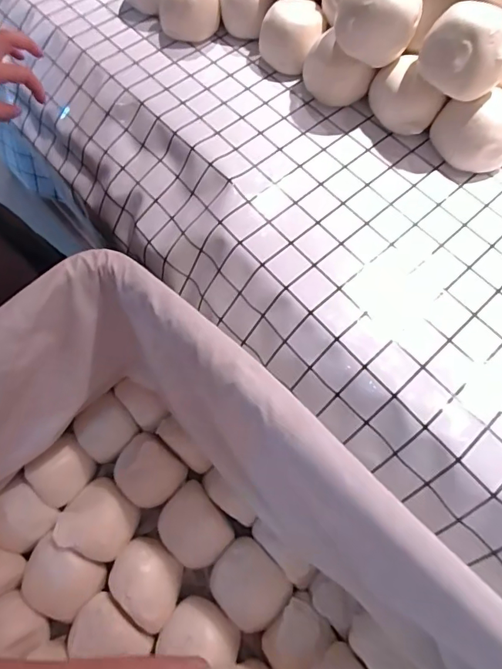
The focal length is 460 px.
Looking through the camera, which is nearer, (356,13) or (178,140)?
(356,13)

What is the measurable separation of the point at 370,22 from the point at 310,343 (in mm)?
342

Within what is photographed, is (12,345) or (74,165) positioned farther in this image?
(74,165)

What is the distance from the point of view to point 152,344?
47.6 cm

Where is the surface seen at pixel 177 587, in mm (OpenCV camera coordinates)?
(-85, 285, 574)

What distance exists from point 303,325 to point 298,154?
0.226 metres

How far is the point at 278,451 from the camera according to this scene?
1.332ft

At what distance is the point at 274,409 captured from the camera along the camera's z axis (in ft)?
1.290

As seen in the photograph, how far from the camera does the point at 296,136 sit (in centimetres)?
55.6

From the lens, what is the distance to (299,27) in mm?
549

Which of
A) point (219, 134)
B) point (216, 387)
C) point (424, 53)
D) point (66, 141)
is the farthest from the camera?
point (66, 141)

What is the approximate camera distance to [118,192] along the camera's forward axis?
597 millimetres

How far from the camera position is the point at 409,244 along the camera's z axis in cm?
49.1

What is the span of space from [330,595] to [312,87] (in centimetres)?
61.4

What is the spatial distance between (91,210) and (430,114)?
46.1 centimetres

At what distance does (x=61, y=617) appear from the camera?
1.859ft

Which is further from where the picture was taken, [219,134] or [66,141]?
[66,141]

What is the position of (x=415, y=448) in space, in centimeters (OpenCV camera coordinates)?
(14.7, 9.8, 43.2)

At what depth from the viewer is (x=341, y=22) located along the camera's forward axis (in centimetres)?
46.6

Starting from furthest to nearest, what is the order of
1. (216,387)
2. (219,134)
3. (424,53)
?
(219,134), (424,53), (216,387)

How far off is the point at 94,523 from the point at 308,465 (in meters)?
0.331

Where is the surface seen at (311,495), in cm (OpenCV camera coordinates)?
(5.1, 13.3, 41.5)

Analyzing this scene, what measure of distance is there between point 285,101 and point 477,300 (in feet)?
1.143
